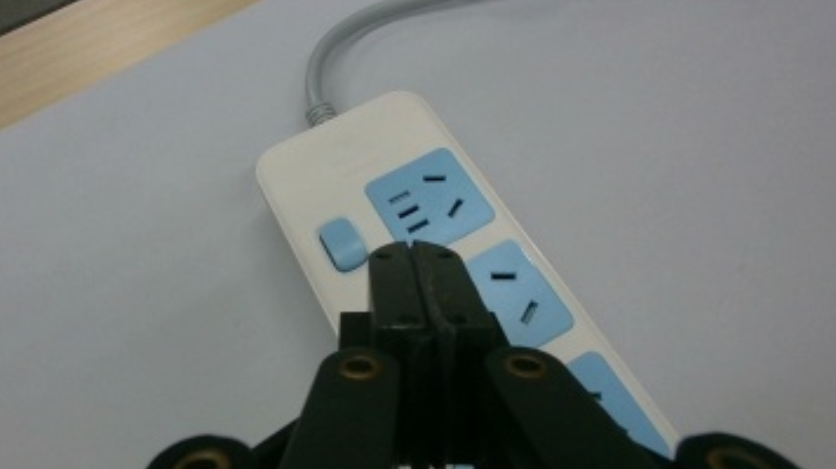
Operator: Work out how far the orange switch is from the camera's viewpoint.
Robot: Not in this picture.
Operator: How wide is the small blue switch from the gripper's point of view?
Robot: 0.012m.
